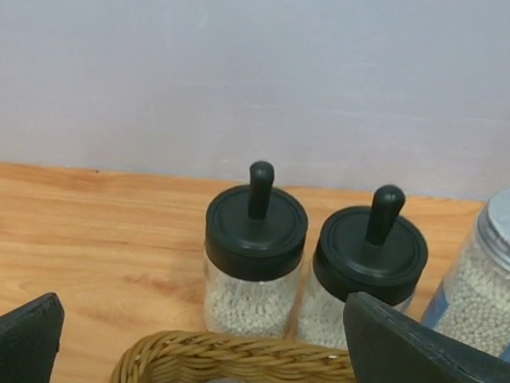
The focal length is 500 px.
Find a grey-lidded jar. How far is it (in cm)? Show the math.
Pixel: (373, 249)
Opposite edges: (314, 254), (417, 282)
Size in the image = sqrt((417 - 314)**2 + (282 - 254)**2) = 107 px
Physical size ~ 5.7 cm
Distance = focal length * physical size / size in the image = 500 * 5.7 / 107 = 26.6 cm
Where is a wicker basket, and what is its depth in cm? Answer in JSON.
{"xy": [302, 375], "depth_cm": 29.3}
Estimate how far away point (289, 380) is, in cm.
29.8
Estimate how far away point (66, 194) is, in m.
0.47
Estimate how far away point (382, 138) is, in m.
0.43
